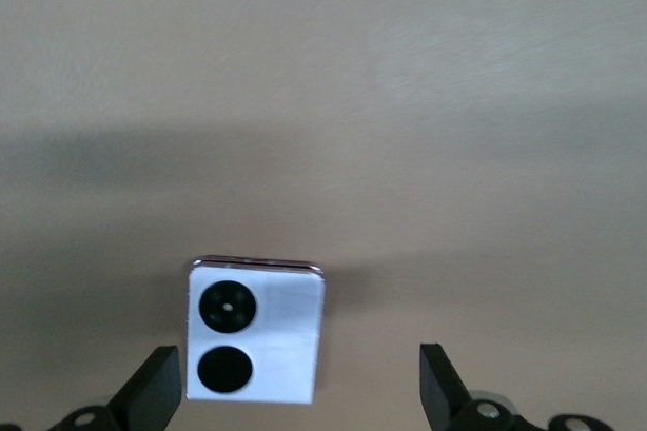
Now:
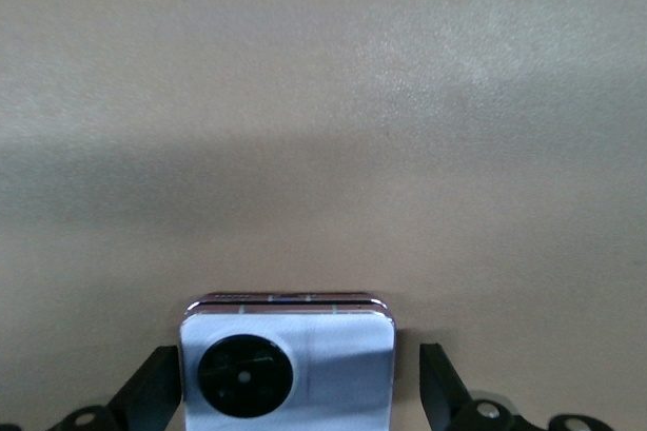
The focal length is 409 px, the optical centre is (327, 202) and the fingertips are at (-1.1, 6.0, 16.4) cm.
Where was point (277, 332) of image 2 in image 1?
[249, 281]
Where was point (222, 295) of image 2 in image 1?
[216, 256]
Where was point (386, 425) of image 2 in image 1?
[315, 345]
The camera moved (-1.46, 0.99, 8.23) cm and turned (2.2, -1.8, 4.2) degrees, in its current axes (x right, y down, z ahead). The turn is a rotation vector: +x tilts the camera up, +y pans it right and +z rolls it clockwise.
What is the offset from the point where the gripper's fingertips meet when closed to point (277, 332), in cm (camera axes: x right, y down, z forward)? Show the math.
Same point in image 1: (249, 281)
Lens distortion: small
With the camera's turn undone = (249, 281) rotated by (-2.2, 1.8, -4.2) degrees = (268, 302)
Parallax in y = 302 - 332 = -30 px
Pixels from centre = 302 - 202 = 100 px
Depth = (focal length * move down - pixels from centre * move ahead) / parallax = (409 * 0.99 - 100 * 8.23) / (-30) = (404.91 - 823) / (-30) = -418.09 / (-30) = 13.9 cm
Right of the camera = (x - centre x) * depth / focal length = (277 - 327) * 13.9 / 409 = -1.7 cm
Down from the camera = (y - centre y) * depth / focal length = (332 - 202) * 13.9 / 409 = 4.4 cm
Offset = (right, down, depth) - fingertips = (-1.7, 4.4, 13.9) - (-1.1, 6.0, 16.4) = (-0.6, -1.6, -2.5) cm
If I closed now, would that point be between the fingertips? no
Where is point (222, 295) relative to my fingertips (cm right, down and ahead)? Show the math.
Same point in image 1: (216, 256)
Lens distortion: small
With the camera's turn undone = (216, 256) rotated by (-2.2, 1.8, -4.2) degrees = (234, 279)
Parallax in y = 279 - 295 = -16 px
Pixels from centre = 279 - 202 = 77 px
Depth = (focal length * move down - pixels from centre * move ahead) / parallax = (409 * 0.99 - 77 * 8.23) / (-16) = (404.91 - 633.71) / (-16) = -228.8 / (-16) = 14.3 cm
Right of the camera = (x - centre x) * depth / focal length = (222 - 327) * 14.3 / 409 = -3.7 cm
Down from the camera = (y - centre y) * depth / focal length = (295 - 202) * 14.3 / 409 = 3.3 cm
Offset = (right, down, depth) - fingertips = (-3.7, 3.3, 14.3) - (-1.1, 6.0, 16.4) = (-2.6, -2.7, -2.1) cm
If I closed now, would that point be between the fingertips? no
